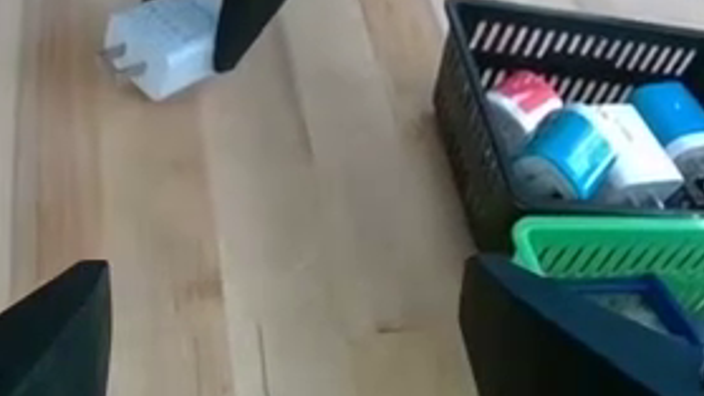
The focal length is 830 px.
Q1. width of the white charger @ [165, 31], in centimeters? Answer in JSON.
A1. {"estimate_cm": 4.9}

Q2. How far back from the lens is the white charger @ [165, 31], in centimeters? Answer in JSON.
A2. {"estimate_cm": 33.9}

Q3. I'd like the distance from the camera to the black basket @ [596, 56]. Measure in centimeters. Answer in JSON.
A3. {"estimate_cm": 37.9}

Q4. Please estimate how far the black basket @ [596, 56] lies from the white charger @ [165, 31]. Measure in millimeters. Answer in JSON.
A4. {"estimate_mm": 200}

